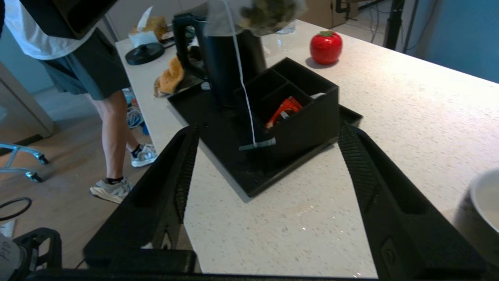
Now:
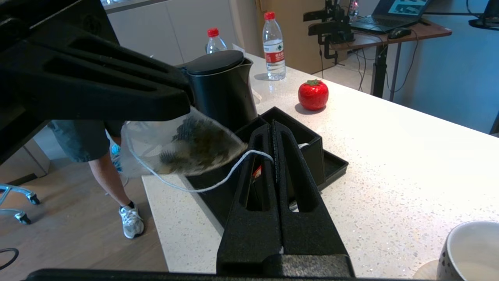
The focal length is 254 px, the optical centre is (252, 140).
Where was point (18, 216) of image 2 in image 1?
[29, 174]
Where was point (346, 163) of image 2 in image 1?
[360, 117]
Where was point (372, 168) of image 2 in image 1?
[386, 122]
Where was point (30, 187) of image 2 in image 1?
[37, 148]
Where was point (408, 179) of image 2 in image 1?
[424, 133]
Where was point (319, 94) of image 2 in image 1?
[333, 46]
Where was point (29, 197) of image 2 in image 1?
[38, 157]
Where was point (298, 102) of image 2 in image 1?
[309, 56]
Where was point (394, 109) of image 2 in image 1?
[411, 62]
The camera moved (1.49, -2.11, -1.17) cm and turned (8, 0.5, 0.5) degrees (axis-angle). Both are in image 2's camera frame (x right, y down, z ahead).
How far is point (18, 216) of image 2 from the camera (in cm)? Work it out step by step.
Match in image 1: (29, 174)
Lens distortion: small
With the camera's turn undone = (29, 174) rotated by (-8, -0.5, -0.5) degrees = (19, 214)
Disparity in y = 214 - 216 = -2 px, too small to triangulate
Depth ≈ 174.4 cm
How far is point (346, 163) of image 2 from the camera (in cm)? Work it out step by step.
Match in image 1: (360, 117)
Lens distortion: small
With the camera's turn undone = (360, 117) rotated by (-8, -0.5, -0.5) degrees = (357, 152)
Disparity in x = 357 - 346 = 11 px
Pixels from centre = 357 - 252 = 105 px
Depth = (focal length · move right - pixels from centre · move ahead) / disparity = (254 · 1.49 - 105 · (-1.17)) / 11 = (378.46 - (-122.85)) / 11 = 501.31 / 11 = 45.6 cm
